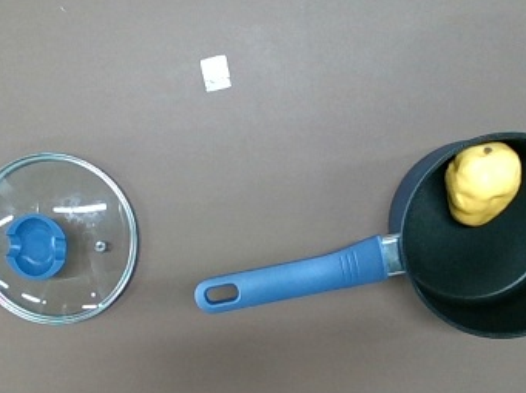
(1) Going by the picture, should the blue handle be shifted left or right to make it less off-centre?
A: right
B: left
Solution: B
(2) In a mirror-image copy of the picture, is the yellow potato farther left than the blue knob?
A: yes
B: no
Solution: A
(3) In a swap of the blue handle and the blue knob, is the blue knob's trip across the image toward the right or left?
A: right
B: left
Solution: A
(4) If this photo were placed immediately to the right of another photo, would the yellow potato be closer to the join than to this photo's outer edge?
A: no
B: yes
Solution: A
